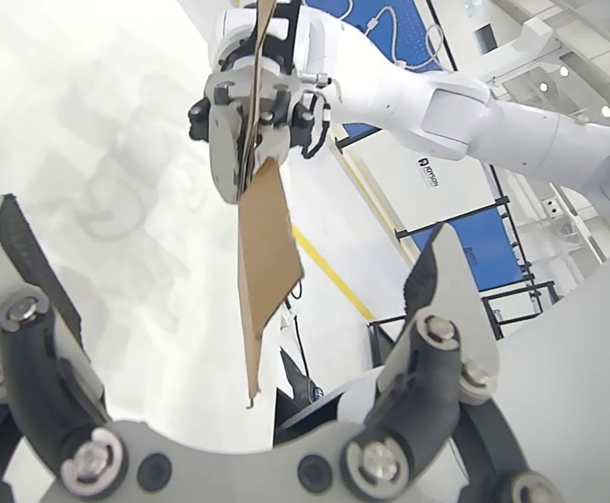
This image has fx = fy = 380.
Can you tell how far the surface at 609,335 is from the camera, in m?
approximately 0.420 metres
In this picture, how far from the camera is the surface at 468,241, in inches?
approximately 154.7 inches
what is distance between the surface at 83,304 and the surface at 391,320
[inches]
approximately 100.3 inches
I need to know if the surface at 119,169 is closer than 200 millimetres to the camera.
no
